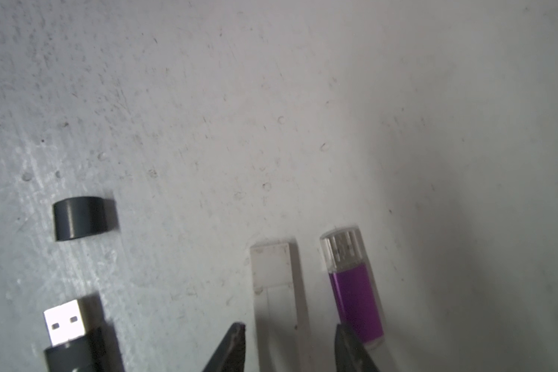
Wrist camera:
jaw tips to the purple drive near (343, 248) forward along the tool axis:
2.9cm.
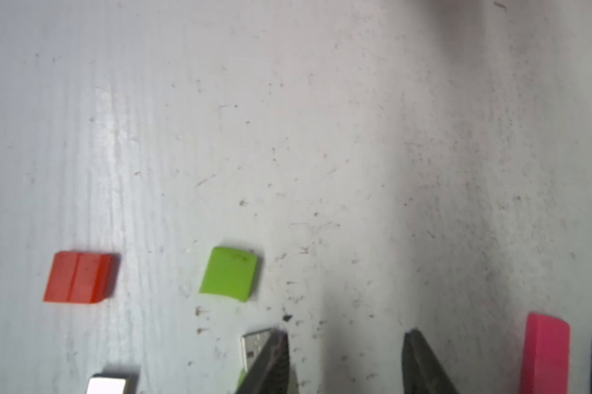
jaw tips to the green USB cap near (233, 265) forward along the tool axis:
3.5cm.
